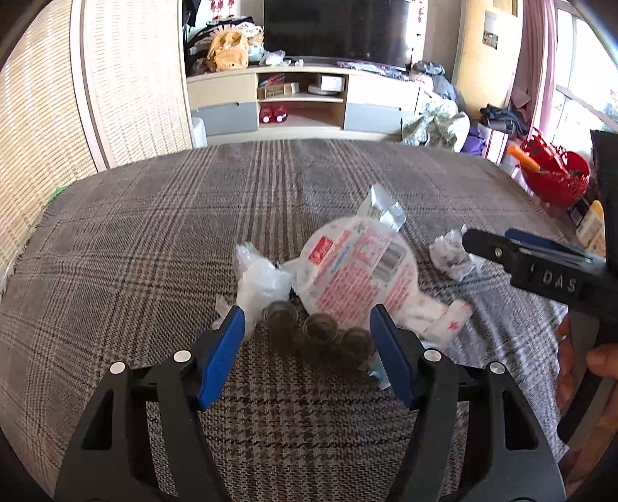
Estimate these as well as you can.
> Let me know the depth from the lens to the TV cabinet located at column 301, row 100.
approximately 129.5 cm
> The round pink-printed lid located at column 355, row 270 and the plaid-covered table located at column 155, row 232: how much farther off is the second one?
approximately 7.9 cm
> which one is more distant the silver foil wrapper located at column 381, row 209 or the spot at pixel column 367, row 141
the spot at pixel column 367, row 141
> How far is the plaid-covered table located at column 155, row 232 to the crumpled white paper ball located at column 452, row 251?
approximately 28.2 cm
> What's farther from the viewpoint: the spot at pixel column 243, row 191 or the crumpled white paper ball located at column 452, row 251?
the spot at pixel column 243, row 191
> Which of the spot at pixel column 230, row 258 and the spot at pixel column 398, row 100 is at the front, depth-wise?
the spot at pixel column 230, row 258
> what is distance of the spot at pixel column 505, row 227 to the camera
approximately 24.3 cm
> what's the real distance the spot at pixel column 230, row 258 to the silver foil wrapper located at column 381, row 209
approximately 13.0 cm
